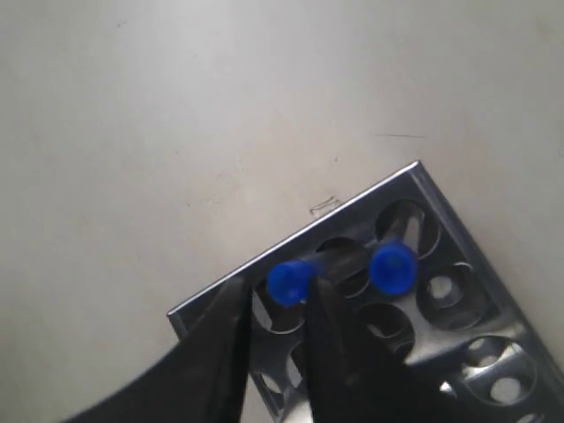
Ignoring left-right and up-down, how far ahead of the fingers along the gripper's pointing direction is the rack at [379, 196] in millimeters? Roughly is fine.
38 millimetres
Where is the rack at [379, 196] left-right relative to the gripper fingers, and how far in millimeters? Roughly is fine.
Right 35 millimetres
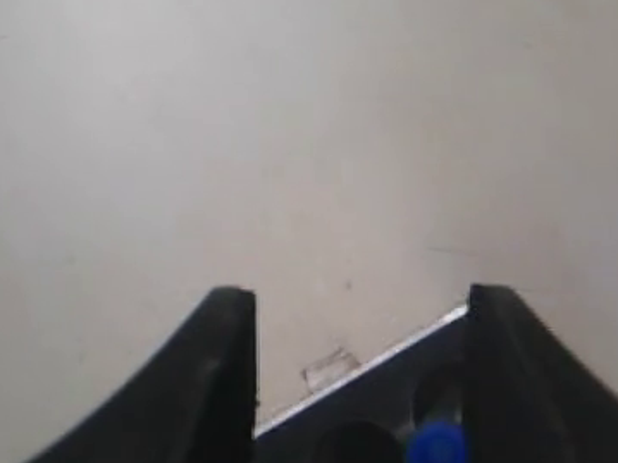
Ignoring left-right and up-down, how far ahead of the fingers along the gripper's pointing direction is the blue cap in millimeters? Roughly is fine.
22 millimetres
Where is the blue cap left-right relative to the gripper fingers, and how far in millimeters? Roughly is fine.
Right 14 millimetres
